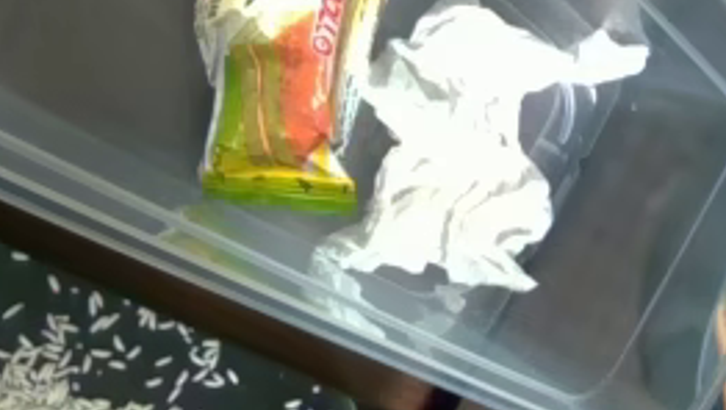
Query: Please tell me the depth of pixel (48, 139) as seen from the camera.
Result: roughly 26.3 centimetres
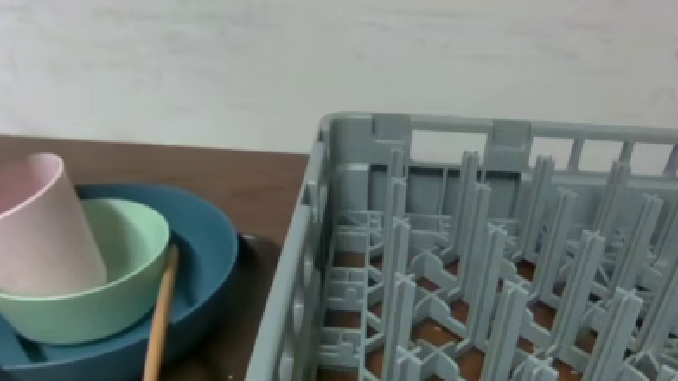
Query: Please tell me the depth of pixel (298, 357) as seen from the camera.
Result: roughly 25.4 centimetres
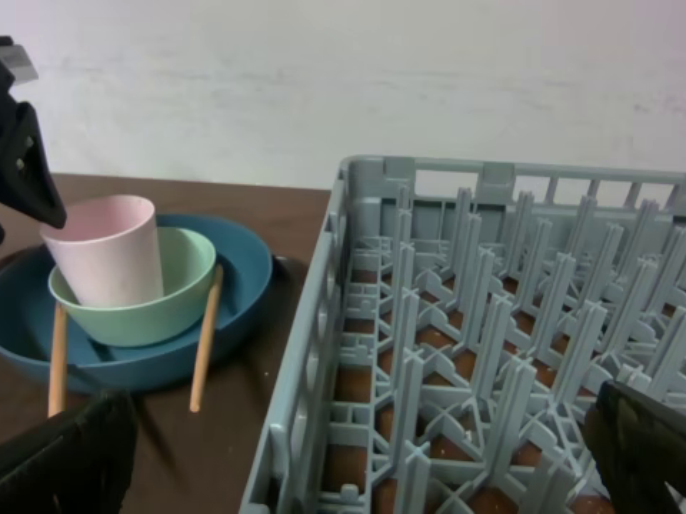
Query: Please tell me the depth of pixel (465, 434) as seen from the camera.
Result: roughly 26.9 centimetres
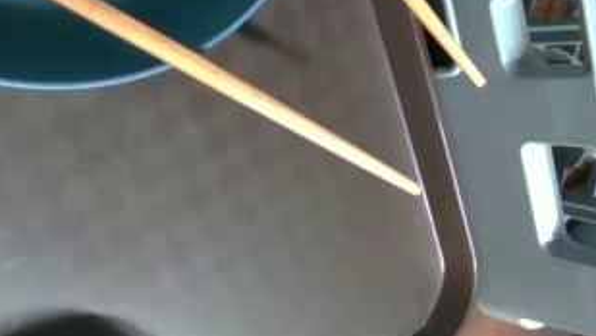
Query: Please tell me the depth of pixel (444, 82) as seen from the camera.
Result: roughly 31.9 centimetres
